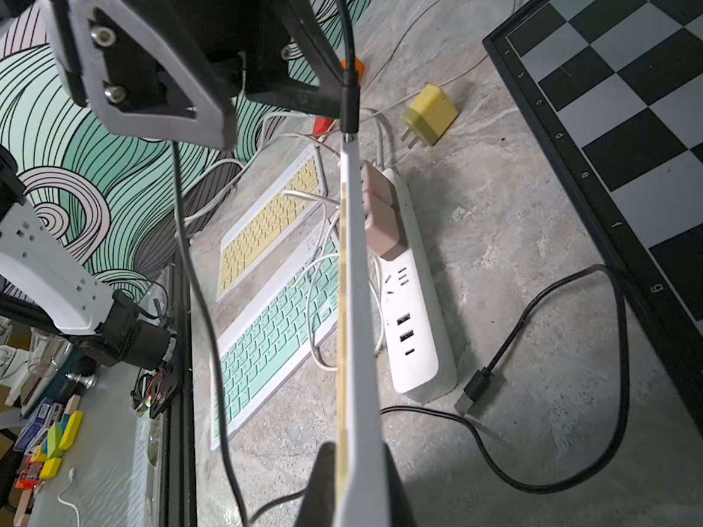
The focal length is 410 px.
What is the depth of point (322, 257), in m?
0.468
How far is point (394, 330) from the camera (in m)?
0.314
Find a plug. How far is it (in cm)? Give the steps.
Location: (481, 379)
Endpoints: (457, 412), (489, 369)
Span in pixels = sqrt((489 - 457)^2 + (412 - 369)^2) = 54 px
Physical span ≈ 3.7 cm
Depth = focal length * physical span / span in pixels = 410 * 3.7 / 54 = 28.1 cm
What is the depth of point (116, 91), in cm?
17.0
